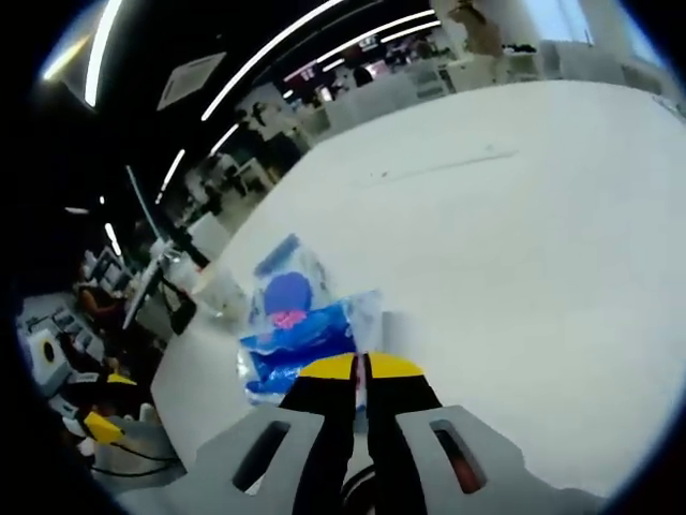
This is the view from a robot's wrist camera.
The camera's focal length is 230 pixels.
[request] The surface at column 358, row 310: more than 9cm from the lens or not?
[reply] yes
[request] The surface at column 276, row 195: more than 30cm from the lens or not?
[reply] yes
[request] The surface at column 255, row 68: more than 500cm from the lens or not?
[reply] no
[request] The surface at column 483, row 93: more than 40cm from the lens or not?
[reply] yes
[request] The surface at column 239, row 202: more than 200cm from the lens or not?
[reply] yes
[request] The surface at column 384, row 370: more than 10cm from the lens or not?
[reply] no
